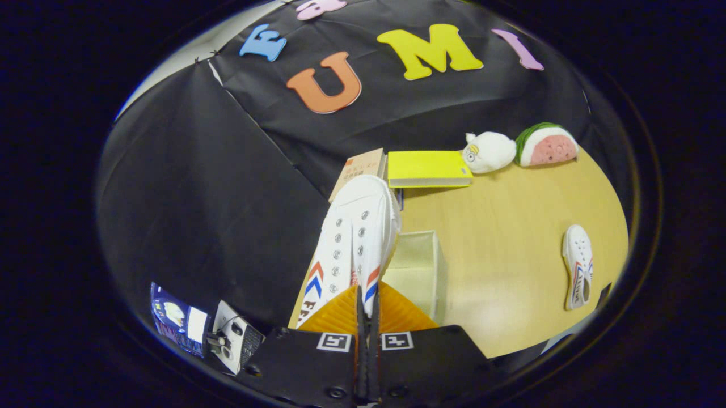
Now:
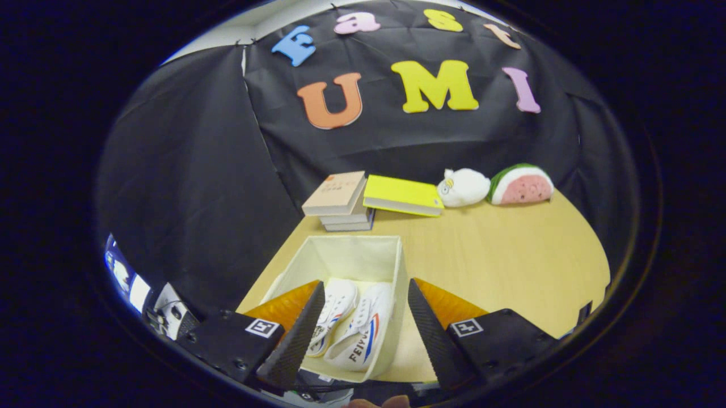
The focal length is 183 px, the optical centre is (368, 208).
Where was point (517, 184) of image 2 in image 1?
[543, 145]
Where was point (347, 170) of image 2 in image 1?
[364, 149]
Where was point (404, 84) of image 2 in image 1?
[398, 53]
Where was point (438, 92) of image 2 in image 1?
[437, 56]
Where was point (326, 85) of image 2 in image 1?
[315, 70]
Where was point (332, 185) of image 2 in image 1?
[353, 170]
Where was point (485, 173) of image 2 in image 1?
[508, 134]
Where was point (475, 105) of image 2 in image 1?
[479, 65]
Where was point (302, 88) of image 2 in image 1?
[290, 79]
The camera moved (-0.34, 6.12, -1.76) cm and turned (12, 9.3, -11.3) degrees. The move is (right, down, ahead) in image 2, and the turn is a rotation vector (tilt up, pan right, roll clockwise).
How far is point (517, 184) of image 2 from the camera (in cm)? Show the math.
Same point in image 1: (543, 145)
Lens distortion: too large to triangulate
Estimated depth: about 47.5 cm
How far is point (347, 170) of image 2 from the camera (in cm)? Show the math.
Same point in image 1: (364, 149)
Lens distortion: too large to triangulate
Estimated depth: about 92.2 cm
